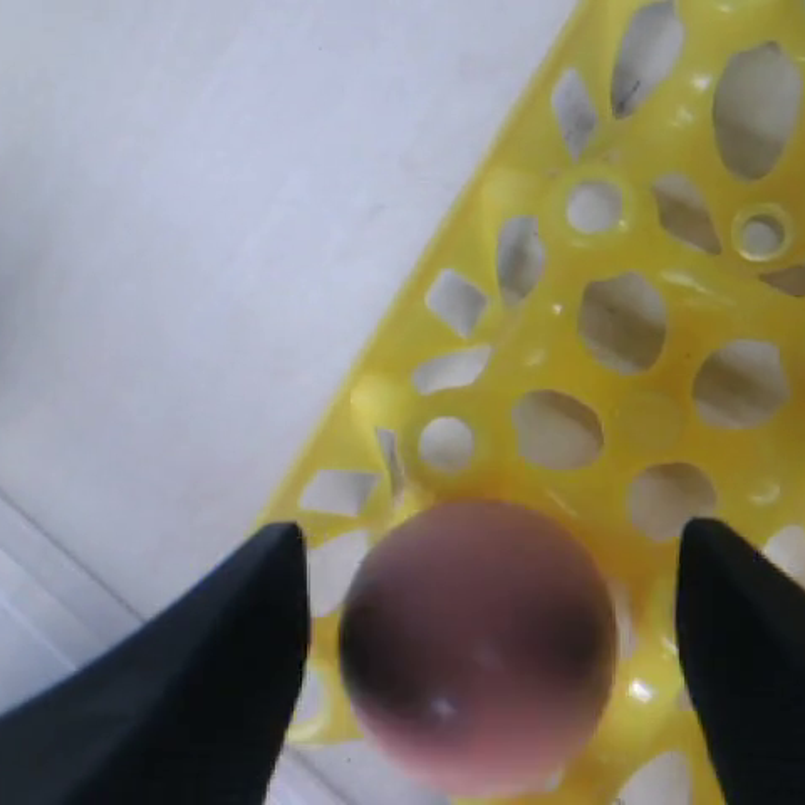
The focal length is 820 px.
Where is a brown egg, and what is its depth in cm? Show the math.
Location: (478, 621)
Edge pixels: (379, 546), (580, 747)
Size in pixels = sqrt((580 - 379)^2 + (747 - 546)^2) = 284 px
Actual size: about 3.9 cm
Depth = focal length * actual size / size in pixels = 820 * 3.9 / 284 = 11.3 cm
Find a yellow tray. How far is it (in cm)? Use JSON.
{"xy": [716, 285], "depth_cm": 14.0}
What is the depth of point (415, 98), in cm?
19.6
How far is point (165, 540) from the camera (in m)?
0.190
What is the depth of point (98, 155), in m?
0.210
